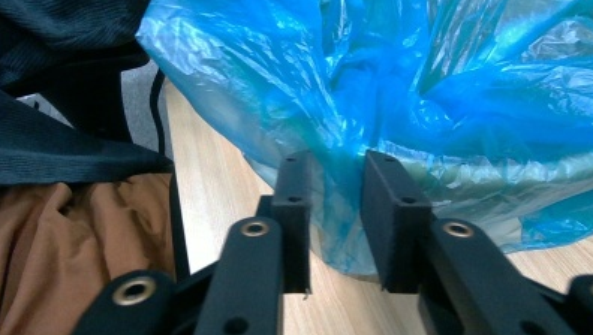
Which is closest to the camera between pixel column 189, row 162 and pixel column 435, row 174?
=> Pixel column 435, row 174
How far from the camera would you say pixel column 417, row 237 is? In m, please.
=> Around 0.074 m
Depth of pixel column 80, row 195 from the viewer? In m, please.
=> Around 0.382 m
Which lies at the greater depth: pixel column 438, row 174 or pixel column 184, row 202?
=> Pixel column 184, row 202
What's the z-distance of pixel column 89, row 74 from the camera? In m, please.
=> Around 0.399 m
